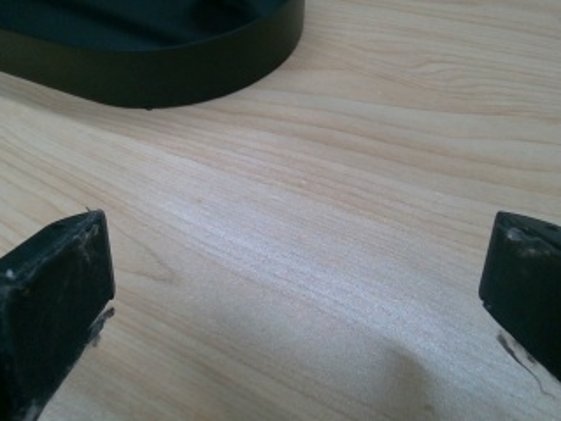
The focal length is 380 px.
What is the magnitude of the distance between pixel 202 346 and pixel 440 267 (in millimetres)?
85

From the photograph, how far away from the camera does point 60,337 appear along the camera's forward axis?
0.219 feet

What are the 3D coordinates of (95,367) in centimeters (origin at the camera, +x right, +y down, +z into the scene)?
(-5.7, 4.8, 11.4)

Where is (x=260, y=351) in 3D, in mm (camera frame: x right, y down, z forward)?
(-6, 44, 117)

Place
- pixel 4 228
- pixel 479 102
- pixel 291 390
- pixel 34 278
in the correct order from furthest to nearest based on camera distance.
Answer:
pixel 479 102
pixel 4 228
pixel 291 390
pixel 34 278

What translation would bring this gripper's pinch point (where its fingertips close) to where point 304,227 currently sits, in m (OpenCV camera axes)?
(0.005, 0.000, 0.031)

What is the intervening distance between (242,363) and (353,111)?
122 millimetres

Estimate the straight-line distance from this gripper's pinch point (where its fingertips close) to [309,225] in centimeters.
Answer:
3.2

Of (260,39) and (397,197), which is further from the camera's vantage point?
(260,39)

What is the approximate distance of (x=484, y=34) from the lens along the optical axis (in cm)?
21.6

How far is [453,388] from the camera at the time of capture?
112 millimetres

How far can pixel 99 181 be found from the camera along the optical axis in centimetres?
15.5

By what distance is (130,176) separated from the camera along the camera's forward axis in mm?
157

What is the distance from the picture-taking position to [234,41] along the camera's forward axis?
0.164 m

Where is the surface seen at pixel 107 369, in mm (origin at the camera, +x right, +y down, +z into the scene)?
(-53, 48, 113)

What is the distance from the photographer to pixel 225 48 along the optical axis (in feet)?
0.539

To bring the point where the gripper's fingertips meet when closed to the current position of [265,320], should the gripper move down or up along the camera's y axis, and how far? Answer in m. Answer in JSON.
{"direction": "down", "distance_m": 0.029}

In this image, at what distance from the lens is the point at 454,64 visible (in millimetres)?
200

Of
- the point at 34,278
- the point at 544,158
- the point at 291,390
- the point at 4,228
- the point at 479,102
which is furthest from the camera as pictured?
the point at 479,102

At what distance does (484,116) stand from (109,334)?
0.179 m

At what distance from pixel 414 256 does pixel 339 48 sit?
0.417ft

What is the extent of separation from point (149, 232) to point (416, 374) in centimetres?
10.2

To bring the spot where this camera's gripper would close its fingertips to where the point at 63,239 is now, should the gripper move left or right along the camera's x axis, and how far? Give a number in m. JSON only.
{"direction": "left", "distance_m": 0.044}

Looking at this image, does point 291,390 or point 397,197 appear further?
point 397,197

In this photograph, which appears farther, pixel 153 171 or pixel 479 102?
pixel 479 102

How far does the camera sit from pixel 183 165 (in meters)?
0.160

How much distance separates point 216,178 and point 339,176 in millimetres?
50
